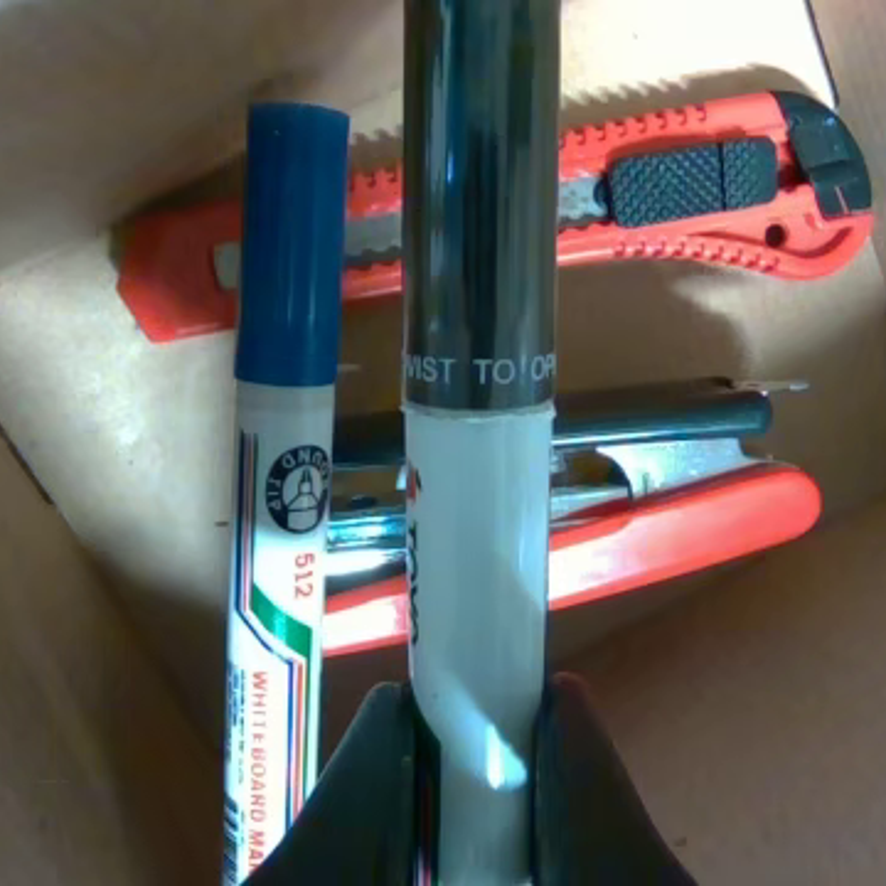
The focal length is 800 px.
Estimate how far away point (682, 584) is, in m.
0.188
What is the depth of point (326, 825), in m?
0.062
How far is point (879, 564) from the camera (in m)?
0.170
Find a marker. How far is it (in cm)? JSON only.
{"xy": [294, 195], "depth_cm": 10.8}
